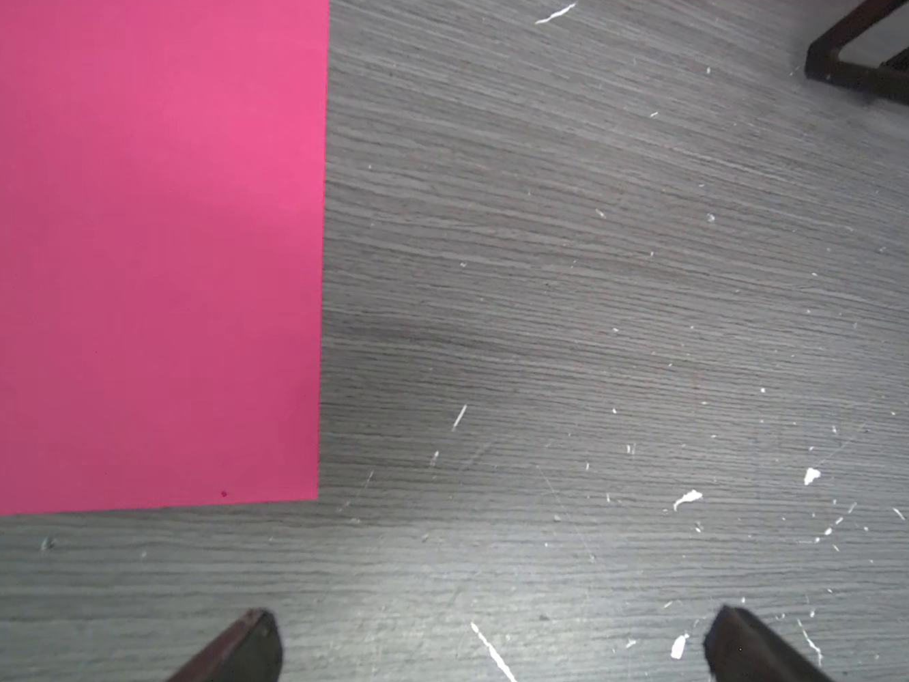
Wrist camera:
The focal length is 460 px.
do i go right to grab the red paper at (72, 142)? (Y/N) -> N.
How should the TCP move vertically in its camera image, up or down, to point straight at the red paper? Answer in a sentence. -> To line up on the red paper, the camera view shows the gripper should go up.
